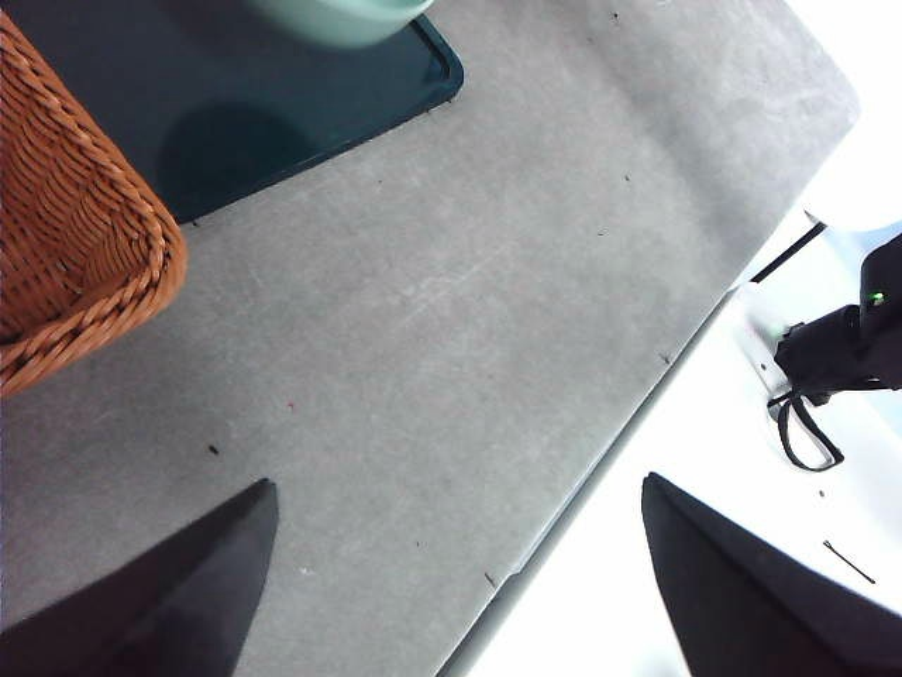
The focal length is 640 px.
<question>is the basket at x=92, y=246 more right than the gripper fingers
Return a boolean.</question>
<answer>false</answer>
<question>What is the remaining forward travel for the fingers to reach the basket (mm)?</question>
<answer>178 mm</answer>
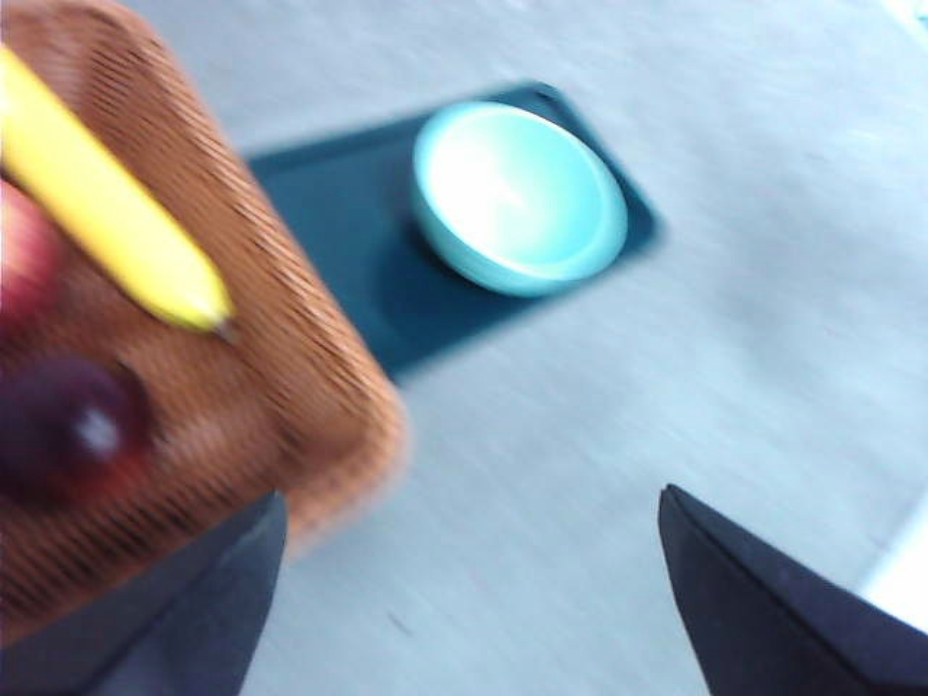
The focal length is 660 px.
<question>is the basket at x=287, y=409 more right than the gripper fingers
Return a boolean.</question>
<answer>false</answer>
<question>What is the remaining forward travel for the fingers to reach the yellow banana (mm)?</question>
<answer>193 mm</answer>
